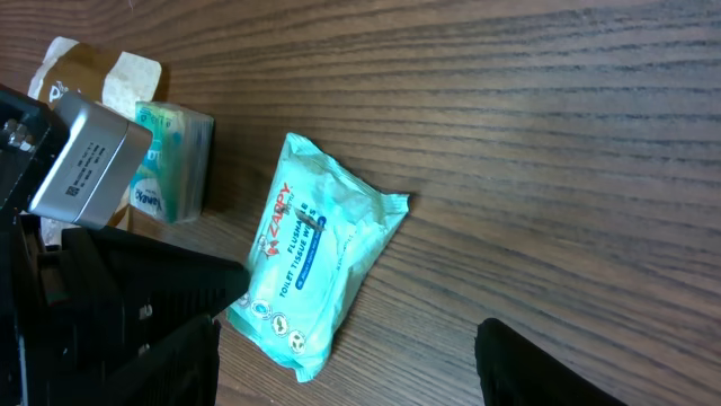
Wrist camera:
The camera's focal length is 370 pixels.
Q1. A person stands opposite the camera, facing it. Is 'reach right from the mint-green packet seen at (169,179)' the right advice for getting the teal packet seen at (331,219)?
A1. No

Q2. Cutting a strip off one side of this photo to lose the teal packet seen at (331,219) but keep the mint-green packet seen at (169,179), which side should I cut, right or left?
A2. Right

